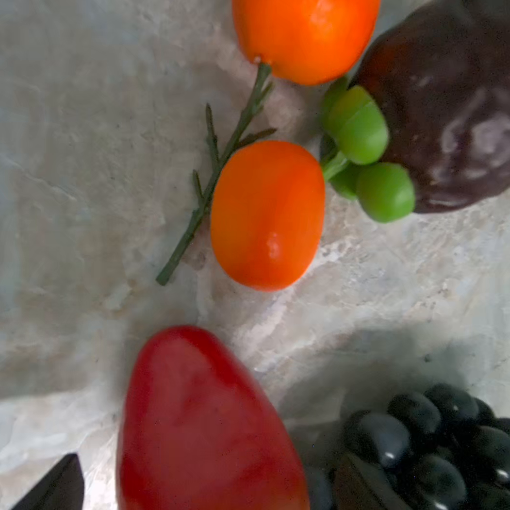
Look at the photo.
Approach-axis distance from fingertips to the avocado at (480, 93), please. 3.1 cm from the fingertips.
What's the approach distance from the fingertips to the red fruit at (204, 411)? About 0.7 cm.
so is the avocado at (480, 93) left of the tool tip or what No.
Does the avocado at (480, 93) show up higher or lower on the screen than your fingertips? The avocado at (480, 93) is higher in the picture.
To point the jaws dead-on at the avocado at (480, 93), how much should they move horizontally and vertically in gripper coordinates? Move the gripper 6.9 cm right and 9.1 cm up.
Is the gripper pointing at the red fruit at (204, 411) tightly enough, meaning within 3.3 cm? Yes.
